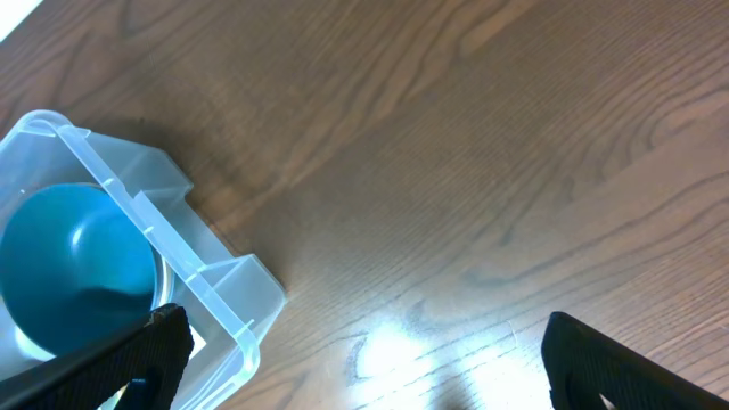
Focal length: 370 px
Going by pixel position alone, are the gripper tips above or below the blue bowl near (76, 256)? The gripper tips appear below the blue bowl near (76, 256) in the picture.
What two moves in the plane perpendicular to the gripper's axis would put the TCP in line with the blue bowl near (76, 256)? To line the gripper up with the blue bowl near (76, 256) in its own frame, it should move 31.7 centimeters left and 15.1 centimeters down.
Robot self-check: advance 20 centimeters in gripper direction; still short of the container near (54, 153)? yes
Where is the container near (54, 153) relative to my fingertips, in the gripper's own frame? The hand-frame displacement from the fingertips to the container near (54, 153) is 27.5 centimeters left, 2.3 centimeters down and 24.1 centimeters forward.
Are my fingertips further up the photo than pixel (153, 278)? No.
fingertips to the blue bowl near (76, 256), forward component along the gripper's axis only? 27.0 centimeters forward.
